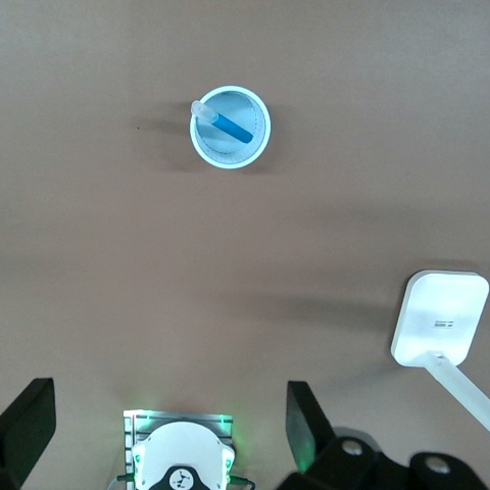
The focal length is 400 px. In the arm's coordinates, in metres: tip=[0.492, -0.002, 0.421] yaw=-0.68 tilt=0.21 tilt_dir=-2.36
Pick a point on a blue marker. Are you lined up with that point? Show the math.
Blue marker: at (229, 126)
Spot straight below the gripper: (196, 193)
Offset right in the image ≈ 0.042 m
Offset up in the image ≈ 0.094 m
Image right, in the arm's axes = (cos(yaw), sin(yaw)) = (cos(-0.68), sin(-0.68)) = (0.778, -0.629)
Image up, in the arm's axes = (-sin(yaw), cos(yaw)) = (0.629, 0.778)
Move = offset right · image right + offset up · image up = 0.042 · (0.778, -0.629) + 0.094 · (0.629, 0.778) = (0.092, 0.047) m
Goal = tip + move = (0.492, -0.002) + (0.092, 0.047) = (0.584, 0.045) m
Length of the move = √(0.092² + 0.047²) = 0.103 m
Lined up (within 0.02 m)? 0.103 ≥ 0.02, so no
